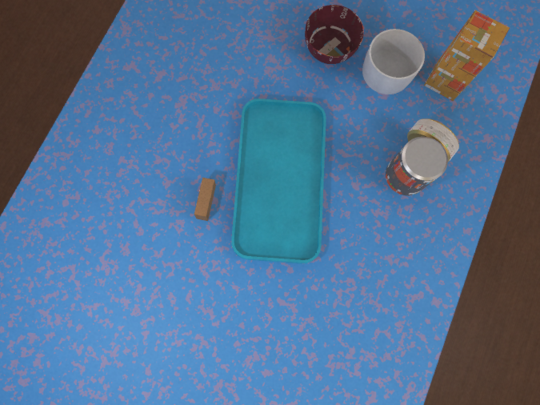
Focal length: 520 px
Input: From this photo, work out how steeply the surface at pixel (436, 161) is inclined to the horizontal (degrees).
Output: 0 degrees
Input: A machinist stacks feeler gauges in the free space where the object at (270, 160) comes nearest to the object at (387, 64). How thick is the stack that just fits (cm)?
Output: 10.4 cm
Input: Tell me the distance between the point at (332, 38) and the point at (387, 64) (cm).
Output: 11.7 cm
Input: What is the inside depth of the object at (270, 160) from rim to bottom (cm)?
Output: 1.5 cm
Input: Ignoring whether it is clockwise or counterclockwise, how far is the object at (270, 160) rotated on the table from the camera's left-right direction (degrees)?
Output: 86 degrees
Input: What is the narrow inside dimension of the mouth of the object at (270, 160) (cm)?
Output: 14.5 cm
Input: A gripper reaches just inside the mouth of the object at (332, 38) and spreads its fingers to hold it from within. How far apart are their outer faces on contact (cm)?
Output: 10.4 cm
